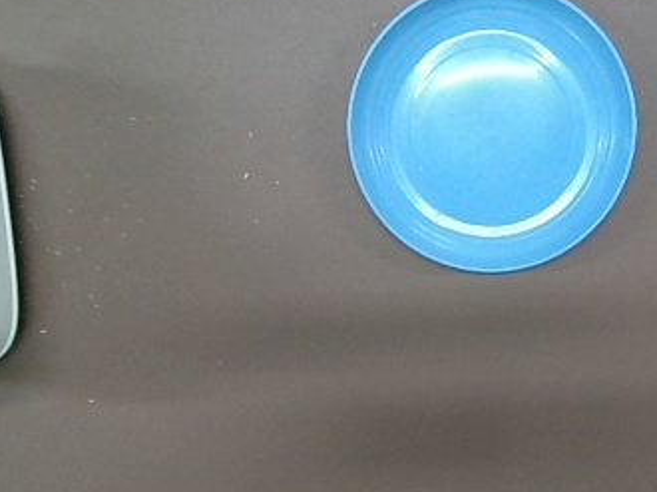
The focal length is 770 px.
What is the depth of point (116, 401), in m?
0.59
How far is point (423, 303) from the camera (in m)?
0.57
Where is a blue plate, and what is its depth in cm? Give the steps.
Position in the image: (492, 108)
Opposite edges: (390, 229), (594, 24)
Size in the image = √((594 - 390)² + (229 - 24)²) = 289 px
Physical size ≈ 19.7 cm
Depth = focal length × physical size / size in the image = 770 × 19.7 / 289 = 52.5 cm
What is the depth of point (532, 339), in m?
0.58
